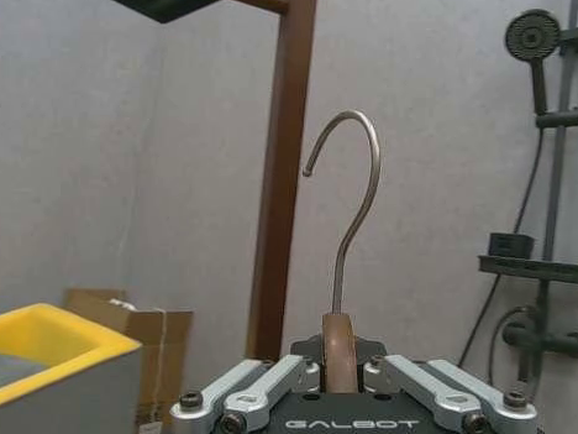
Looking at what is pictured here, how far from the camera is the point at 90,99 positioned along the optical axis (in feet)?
7.105

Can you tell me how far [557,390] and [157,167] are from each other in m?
1.821

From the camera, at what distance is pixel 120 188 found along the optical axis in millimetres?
2212

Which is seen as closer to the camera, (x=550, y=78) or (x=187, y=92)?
(x=550, y=78)

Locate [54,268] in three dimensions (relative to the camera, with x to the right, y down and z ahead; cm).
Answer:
(-99.4, 22.4, 210.8)

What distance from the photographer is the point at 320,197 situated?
1651mm

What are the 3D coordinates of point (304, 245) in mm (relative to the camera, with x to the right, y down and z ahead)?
(56, 99, 1665)

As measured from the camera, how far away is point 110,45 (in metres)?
2.194

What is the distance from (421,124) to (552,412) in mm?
844

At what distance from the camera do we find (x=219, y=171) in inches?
82.24

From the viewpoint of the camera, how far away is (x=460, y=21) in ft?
4.601

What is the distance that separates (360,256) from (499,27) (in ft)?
2.474

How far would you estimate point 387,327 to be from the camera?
1.419 m

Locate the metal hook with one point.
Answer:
(374, 167)

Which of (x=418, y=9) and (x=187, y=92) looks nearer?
(x=418, y=9)

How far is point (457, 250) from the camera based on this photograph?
4.303 ft

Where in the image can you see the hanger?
(341, 353)

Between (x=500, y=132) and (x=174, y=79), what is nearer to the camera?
(x=500, y=132)

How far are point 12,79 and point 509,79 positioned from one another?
188.4 centimetres
